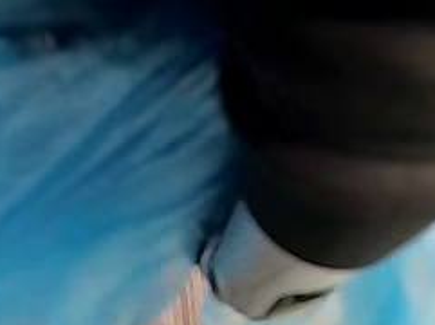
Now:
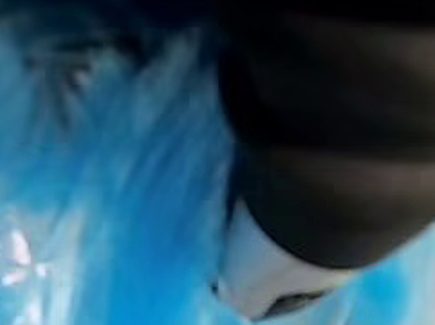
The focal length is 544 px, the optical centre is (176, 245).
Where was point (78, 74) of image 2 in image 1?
moved
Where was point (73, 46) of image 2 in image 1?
moved
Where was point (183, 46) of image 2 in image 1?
moved
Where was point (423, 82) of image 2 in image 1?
on the gripper
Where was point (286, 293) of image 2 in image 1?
on the gripper
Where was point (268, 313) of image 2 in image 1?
on the gripper
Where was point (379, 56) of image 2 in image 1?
on the gripper
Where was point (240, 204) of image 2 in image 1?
on the gripper
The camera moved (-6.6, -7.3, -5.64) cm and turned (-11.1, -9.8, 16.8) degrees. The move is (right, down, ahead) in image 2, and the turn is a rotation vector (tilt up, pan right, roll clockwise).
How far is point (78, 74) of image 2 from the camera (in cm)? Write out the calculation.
Match in image 1: it moved, so can't triangulate
Depth ≈ 8.0 cm
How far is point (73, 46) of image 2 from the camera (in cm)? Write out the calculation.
Match in image 1: it moved, so can't triangulate
Depth ≈ 7.9 cm
